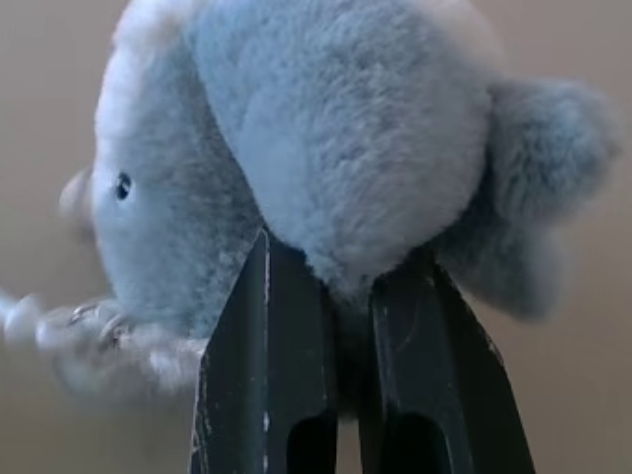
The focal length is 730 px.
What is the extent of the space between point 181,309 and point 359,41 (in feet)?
0.16

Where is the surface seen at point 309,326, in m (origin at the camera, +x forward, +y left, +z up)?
(0.088, 0.001, -0.011)

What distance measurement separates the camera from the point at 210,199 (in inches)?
4.18

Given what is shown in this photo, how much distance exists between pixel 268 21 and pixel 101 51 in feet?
0.29

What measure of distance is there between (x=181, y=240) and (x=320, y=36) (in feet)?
0.12

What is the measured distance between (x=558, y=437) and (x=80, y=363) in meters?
0.09

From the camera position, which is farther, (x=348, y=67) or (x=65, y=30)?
(x=65, y=30)

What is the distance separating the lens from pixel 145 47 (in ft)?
0.34

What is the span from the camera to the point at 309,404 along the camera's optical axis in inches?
3.14

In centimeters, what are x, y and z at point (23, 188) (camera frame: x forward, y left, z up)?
(15.3, 6.3, 1.0)

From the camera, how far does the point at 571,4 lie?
0.18 m

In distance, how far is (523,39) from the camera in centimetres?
17.7

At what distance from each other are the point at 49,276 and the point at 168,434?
0.131 feet

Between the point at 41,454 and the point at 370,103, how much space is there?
3.49 inches

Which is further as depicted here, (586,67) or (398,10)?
(586,67)

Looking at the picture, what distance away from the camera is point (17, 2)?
174 mm

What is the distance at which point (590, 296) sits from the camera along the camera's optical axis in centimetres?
15.0

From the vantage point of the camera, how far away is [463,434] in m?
0.08

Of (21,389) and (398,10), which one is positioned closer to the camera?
(398,10)

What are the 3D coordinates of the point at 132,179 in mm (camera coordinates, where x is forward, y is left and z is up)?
(109, 27, 9)

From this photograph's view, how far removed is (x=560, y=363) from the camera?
145 millimetres
